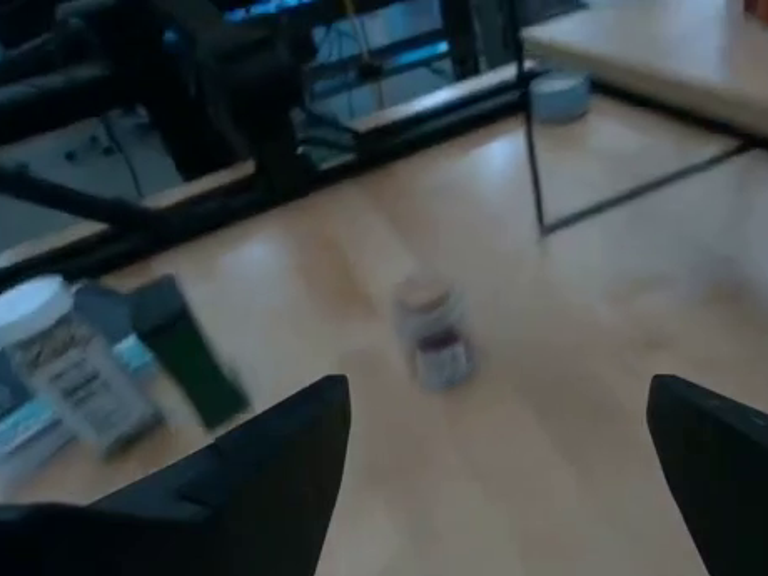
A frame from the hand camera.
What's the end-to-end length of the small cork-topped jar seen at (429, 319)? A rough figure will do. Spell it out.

three inches

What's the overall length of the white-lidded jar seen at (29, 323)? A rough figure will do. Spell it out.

four inches

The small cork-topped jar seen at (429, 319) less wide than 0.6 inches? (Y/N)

N

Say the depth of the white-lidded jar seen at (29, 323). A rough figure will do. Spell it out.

eleven inches

